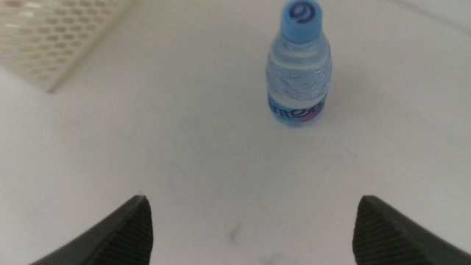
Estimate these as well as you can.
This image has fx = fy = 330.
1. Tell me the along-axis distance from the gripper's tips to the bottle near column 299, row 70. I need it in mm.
189
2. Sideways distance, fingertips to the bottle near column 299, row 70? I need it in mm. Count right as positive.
+48
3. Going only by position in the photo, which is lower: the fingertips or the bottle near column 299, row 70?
the fingertips
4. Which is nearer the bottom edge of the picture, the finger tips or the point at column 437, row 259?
the point at column 437, row 259
